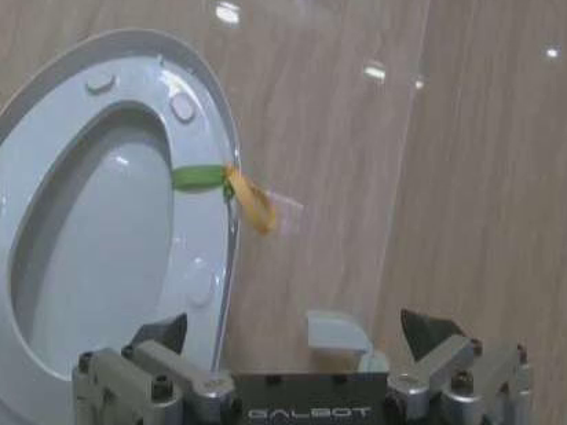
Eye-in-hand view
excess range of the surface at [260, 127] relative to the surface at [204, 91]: 10 inches.
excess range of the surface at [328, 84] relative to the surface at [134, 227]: 12 inches.
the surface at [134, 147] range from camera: 27 inches.
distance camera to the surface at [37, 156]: 25 inches.
